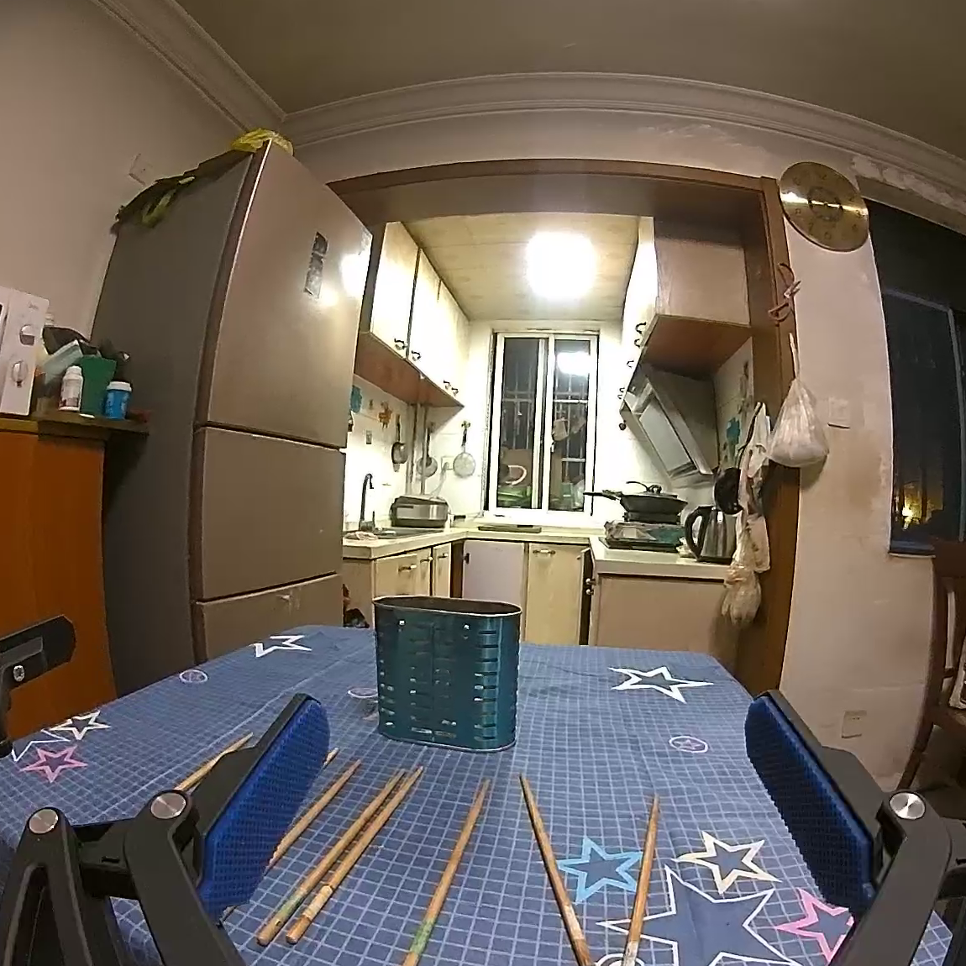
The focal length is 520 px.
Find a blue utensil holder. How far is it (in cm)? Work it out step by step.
Location: (443, 653)
Endpoints: (377, 671), (517, 677)
Apparent size = √((517 − 377)² + (677 − 671)²) = 140 px
True size ≈ 14.1 cm
Distance from the camera = focal length × true size / apparent size = 520 × 14.1 / 140 = 52.4 cm
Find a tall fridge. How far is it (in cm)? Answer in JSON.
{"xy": [233, 303], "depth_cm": 86.3}
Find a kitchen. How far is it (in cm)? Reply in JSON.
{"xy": [476, 490], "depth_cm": 370.9}
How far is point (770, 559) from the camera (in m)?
1.479
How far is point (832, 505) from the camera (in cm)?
138.5
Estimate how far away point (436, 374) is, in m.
2.919
